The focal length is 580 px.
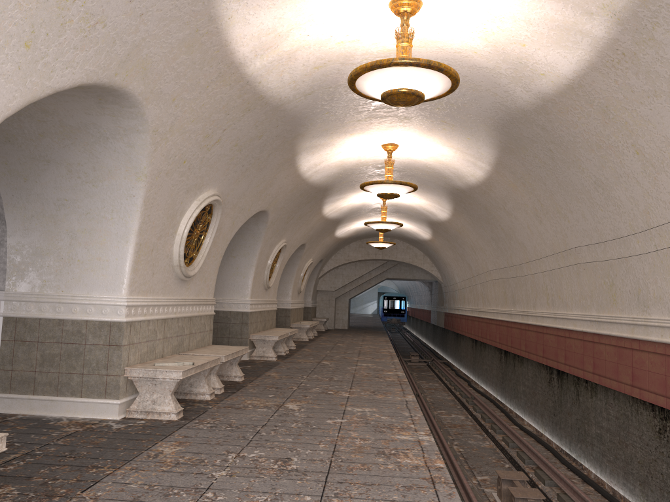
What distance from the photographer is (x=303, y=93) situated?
6991 mm

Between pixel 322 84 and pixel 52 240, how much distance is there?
349 centimetres

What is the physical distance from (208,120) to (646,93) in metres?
4.15

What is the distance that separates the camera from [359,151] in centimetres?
1035

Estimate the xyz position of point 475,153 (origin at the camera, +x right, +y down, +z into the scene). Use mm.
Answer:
(2244, -1554, 9279)

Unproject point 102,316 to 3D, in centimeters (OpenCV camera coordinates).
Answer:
(-237, 67, 591)

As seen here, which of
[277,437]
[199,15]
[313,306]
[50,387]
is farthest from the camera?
[313,306]

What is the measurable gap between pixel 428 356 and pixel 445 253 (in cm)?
646

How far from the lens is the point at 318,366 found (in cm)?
1116

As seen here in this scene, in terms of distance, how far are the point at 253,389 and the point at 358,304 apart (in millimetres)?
54126

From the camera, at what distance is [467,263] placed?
1706cm

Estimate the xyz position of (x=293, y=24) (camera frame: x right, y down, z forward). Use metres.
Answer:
(-0.38, -2.08, 5.33)

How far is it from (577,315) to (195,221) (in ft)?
18.7

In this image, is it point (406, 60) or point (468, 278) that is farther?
point (468, 278)

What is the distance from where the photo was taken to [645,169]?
5.74 metres

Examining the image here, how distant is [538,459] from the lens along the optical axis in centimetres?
832

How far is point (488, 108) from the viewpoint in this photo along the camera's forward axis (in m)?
7.36

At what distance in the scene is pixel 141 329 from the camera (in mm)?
6316

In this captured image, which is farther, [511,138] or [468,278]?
[468,278]

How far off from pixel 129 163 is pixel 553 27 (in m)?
4.07

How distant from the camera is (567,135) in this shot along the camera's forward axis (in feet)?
21.9

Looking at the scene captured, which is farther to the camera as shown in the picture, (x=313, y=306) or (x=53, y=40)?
(x=313, y=306)

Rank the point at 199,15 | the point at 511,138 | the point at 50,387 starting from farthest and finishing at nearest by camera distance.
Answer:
1. the point at 511,138
2. the point at 50,387
3. the point at 199,15
